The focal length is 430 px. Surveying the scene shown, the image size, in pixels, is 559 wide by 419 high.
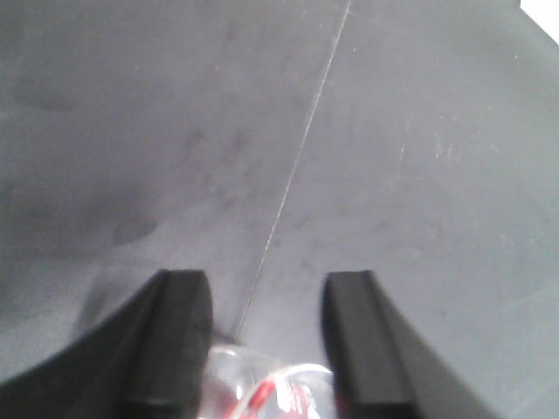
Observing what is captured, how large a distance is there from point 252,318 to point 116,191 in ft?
0.293

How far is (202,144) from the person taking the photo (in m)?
0.215

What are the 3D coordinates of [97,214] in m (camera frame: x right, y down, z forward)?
(-0.075, 0.010, 0.188)

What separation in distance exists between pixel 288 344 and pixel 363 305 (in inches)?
5.42

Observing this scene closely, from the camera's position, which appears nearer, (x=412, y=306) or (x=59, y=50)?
(x=59, y=50)

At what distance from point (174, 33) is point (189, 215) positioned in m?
0.092

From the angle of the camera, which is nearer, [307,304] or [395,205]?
[307,304]

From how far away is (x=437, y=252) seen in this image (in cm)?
27.9

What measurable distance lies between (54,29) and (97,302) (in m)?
0.121

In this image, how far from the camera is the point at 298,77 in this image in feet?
0.820

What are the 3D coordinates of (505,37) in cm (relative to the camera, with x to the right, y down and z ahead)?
(18.9, -12.3, 35.1)

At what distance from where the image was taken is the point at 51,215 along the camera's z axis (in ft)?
0.590

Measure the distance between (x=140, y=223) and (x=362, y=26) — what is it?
18.8 cm

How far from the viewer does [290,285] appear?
226 millimetres

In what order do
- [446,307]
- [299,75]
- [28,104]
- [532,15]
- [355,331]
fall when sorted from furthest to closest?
[532,15], [446,307], [299,75], [28,104], [355,331]

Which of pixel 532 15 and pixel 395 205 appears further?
pixel 532 15

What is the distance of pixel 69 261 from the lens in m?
0.181

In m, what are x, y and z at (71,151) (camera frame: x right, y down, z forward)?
(-0.086, -0.017, 0.187)

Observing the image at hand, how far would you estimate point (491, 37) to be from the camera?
342mm

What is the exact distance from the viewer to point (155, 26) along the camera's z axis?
0.701ft

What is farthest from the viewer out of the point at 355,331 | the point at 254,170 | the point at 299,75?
the point at 299,75

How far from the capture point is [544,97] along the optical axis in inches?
14.31
